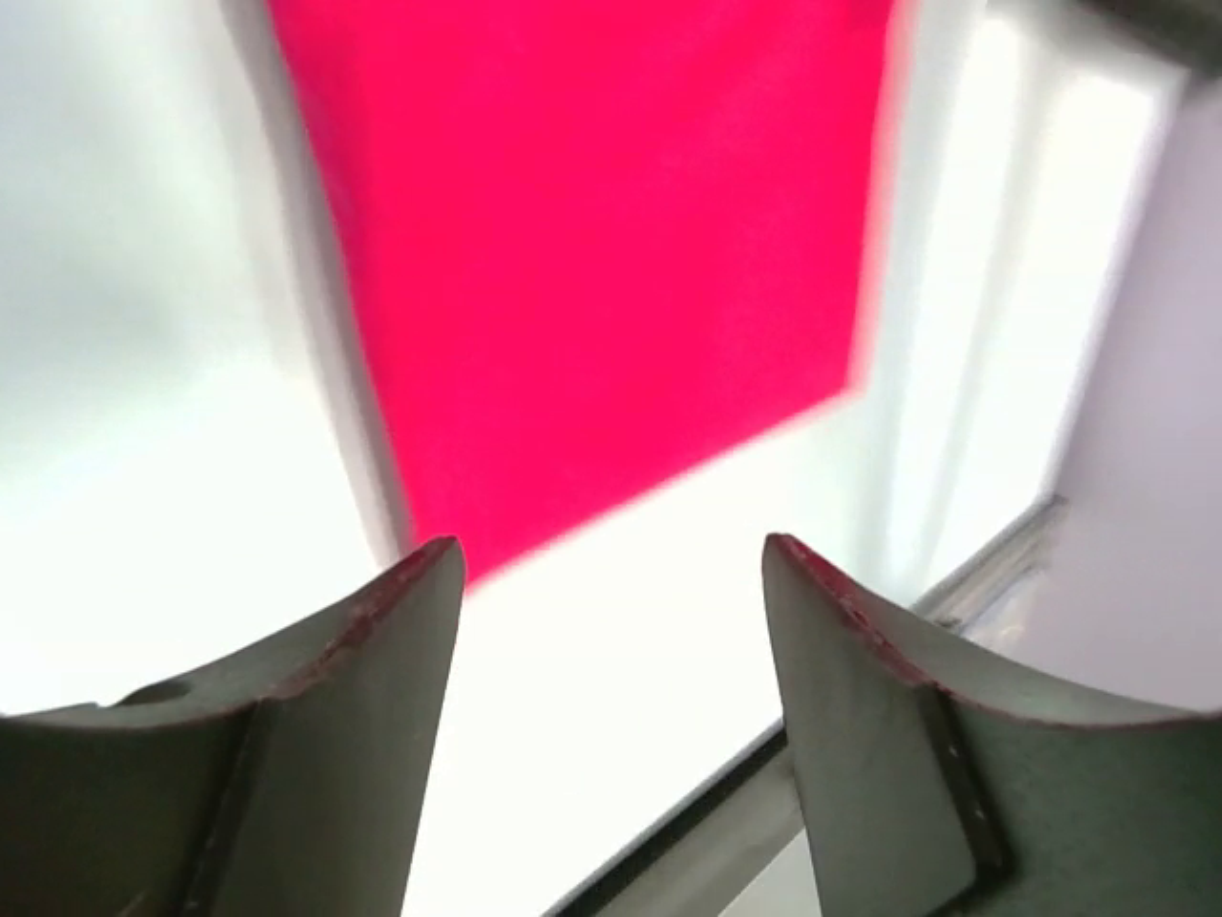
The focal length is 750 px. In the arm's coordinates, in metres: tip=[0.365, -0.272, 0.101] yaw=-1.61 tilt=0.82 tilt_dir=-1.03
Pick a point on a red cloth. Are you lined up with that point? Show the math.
Red cloth: pixel (600, 201)
Spot straight below the gripper: (423, 430)
Gap right in the picture ≈ 0.059 m
Gap up in the picture ≈ 0.052 m
Picture right, in the arm's axes = (cos(yaw), sin(yaw)) = (cos(-1.61), sin(-1.61)) = (-0.039, -0.999)
Picture up, in the arm's axes = (-sin(yaw), cos(yaw)) = (0.999, -0.039)
Move = gap right × picture right + gap up × picture up = 0.059 × (-0.039, -0.999) + 0.052 × (0.999, -0.039) = (0.050, -0.061) m
Goal = tip + move = (0.365, -0.272) + (0.050, -0.061) = (0.415, -0.333) m
Distance to move = √(0.050² + (-0.061)²) = 0.079 m
Lined up (within 0.02 m)? 0.079 ≥ 0.02, so no
